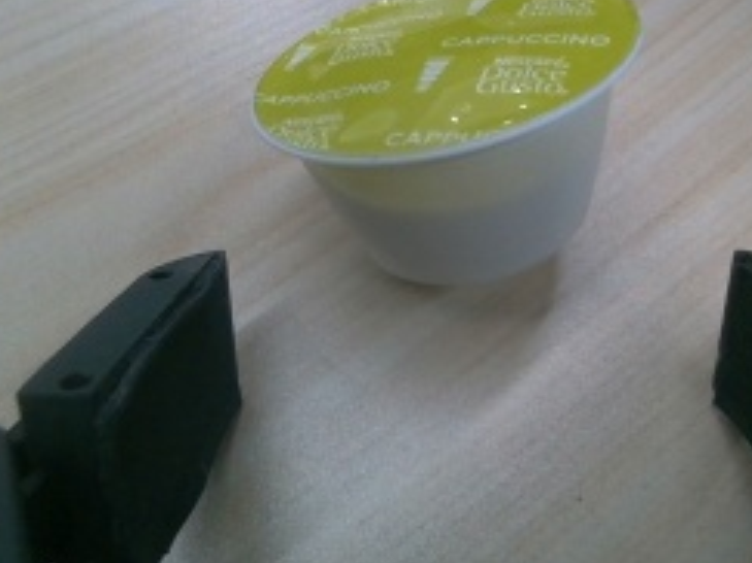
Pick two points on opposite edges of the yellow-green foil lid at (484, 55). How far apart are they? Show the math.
Actual span ≈ 5.2 cm
Edge pixels: (257, 121), (634, 13)
Span in the image = √((634 - 257)² + (121 - 13)²) = 392 px
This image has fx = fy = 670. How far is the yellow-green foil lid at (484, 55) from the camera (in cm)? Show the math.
Distance = focal length × actual span / span in the image = 670 × 5.2 / 392 = 8.9 cm
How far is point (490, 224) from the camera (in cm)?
9.3
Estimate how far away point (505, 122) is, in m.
0.077
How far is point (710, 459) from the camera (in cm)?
10.1
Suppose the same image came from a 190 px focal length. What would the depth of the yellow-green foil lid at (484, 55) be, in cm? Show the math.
Distance = focal length × actual span / span in the image = 190 × 5.2 / 392 = 2.5 cm
